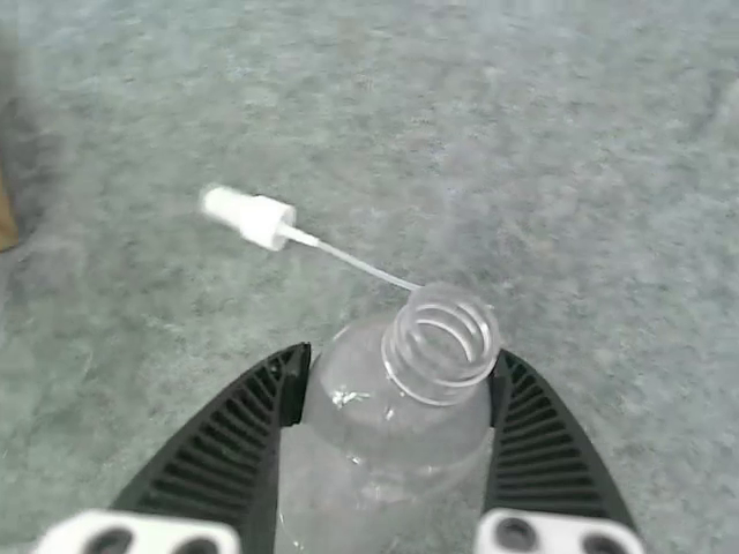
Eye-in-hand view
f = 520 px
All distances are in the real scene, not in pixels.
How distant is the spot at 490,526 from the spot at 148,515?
5.0 cm
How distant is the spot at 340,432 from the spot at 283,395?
1.6 cm
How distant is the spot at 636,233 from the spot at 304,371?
23.1 cm
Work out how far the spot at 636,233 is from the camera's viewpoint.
28.8 cm
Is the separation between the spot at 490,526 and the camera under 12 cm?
yes
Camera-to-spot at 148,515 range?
7.6 cm
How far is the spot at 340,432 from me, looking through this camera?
12.1 cm
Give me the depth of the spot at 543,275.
27.3 cm
